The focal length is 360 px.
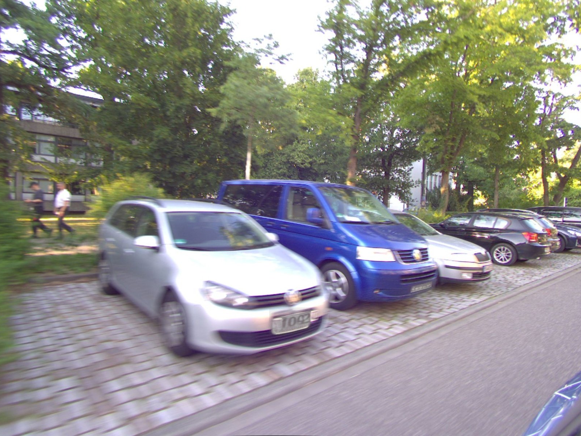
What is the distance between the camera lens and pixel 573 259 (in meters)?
11.8

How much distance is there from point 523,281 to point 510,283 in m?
0.58

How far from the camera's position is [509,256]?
10.3m

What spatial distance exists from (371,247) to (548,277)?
5958 mm

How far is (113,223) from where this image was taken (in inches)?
215

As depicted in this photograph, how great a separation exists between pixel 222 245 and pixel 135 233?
1.38 metres

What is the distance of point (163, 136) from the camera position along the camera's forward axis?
14080 mm

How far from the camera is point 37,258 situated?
273 inches

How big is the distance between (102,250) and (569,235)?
51.9ft

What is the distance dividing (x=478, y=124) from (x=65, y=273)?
51.1 feet

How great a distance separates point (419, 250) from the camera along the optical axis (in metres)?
5.34

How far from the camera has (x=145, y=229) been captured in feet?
15.0

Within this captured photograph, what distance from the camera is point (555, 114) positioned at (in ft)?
68.2

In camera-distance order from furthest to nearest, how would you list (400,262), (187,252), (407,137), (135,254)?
(407,137)
(400,262)
(135,254)
(187,252)

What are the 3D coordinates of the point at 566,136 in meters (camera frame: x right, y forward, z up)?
(15.23, 20.50, 4.33)

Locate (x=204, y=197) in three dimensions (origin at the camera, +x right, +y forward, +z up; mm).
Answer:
(-1411, 5852, 330)

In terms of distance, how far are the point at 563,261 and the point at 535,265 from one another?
1.72 m

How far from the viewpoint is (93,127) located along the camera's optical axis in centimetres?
1897

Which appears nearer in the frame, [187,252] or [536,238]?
[187,252]

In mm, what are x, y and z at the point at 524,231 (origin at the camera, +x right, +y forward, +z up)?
(6332, 10045, -339)

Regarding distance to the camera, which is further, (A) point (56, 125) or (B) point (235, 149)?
(A) point (56, 125)

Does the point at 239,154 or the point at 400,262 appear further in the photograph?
the point at 239,154

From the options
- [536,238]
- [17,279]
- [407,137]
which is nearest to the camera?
[17,279]
